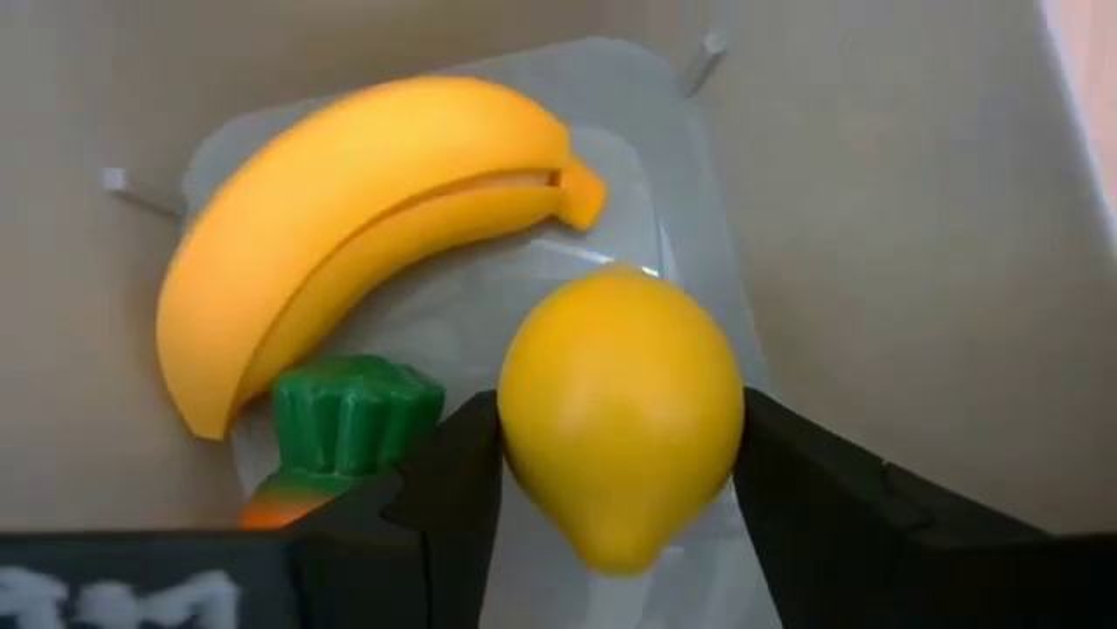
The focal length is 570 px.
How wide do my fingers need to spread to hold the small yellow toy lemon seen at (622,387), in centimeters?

4.1 centimeters

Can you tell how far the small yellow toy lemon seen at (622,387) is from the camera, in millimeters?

82 millimeters

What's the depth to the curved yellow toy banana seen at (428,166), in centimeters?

10.1 centimeters

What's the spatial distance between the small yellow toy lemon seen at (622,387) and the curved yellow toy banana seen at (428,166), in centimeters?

5.3 centimeters

